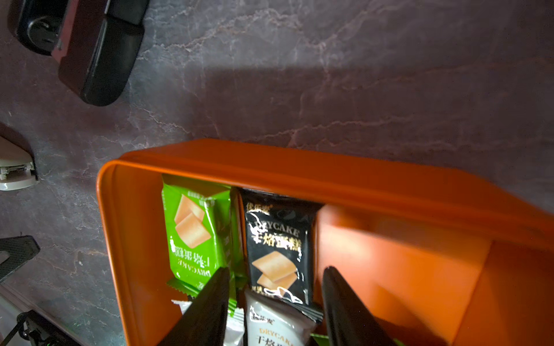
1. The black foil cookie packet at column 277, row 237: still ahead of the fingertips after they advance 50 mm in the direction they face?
No.
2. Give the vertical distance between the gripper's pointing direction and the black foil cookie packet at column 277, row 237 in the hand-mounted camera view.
5 mm up in the wrist view.
